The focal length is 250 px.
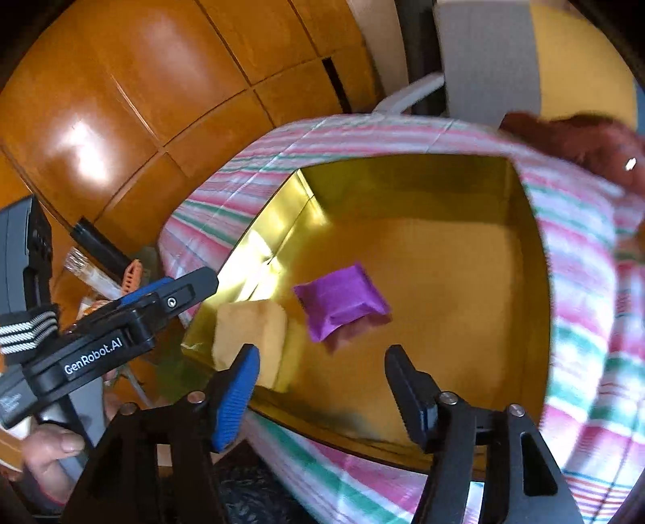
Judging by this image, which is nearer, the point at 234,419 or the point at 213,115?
the point at 234,419

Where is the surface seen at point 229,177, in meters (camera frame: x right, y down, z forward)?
(-0.226, -0.256, 0.543)

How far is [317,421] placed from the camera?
0.561 feet

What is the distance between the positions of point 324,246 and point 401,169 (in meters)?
0.127

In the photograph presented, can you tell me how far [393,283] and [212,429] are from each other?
0.614 feet

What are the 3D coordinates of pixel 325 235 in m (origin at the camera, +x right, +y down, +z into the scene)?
(0.004, -0.055, 0.288)

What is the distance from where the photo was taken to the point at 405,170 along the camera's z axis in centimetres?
25.0

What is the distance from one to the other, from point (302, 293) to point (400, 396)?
136mm

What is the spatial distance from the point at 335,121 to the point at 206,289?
0.560 metres

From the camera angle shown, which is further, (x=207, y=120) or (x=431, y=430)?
(x=207, y=120)

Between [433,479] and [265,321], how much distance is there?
0.562 feet

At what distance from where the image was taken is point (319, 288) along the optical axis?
0.656ft

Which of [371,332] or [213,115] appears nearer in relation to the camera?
[371,332]

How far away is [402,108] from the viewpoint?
537 mm

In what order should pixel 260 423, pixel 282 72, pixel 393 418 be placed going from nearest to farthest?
pixel 393 418
pixel 260 423
pixel 282 72

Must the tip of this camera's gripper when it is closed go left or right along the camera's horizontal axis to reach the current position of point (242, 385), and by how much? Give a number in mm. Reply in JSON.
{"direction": "left", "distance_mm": 33}

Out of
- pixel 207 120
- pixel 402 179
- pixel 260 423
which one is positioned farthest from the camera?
pixel 207 120

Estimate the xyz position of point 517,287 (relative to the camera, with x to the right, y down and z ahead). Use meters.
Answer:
(0.163, 0.005, 0.161)

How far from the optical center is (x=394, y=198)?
278 mm

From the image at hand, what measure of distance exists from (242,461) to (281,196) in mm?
326

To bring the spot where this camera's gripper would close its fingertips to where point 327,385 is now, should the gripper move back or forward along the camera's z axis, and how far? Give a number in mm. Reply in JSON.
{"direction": "forward", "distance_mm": 57}

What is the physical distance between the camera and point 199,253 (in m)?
0.385

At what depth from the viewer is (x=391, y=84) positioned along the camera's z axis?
1002mm

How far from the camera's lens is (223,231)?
393mm

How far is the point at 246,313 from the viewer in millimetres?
204

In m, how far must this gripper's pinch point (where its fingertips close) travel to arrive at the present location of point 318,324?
0.062

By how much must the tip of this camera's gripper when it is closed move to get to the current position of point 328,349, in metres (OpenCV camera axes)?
(0.004, 0.020, 0.075)
